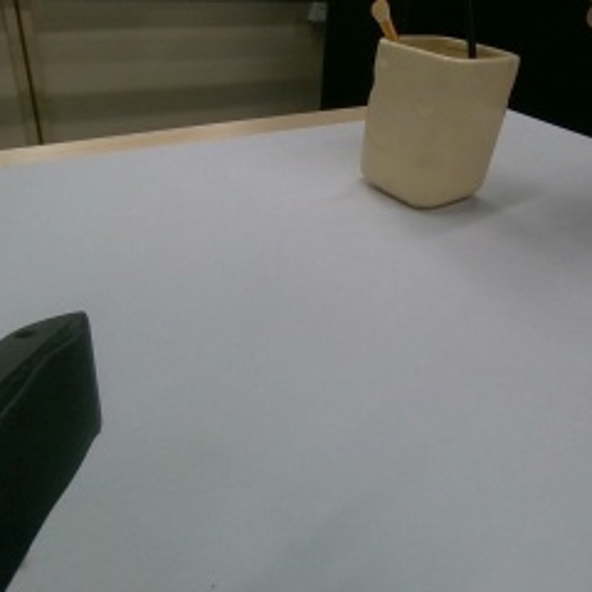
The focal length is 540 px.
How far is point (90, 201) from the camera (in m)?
0.373
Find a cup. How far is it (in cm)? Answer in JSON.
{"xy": [440, 97], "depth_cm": 36.0}
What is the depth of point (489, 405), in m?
0.242
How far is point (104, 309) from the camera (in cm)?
27.4
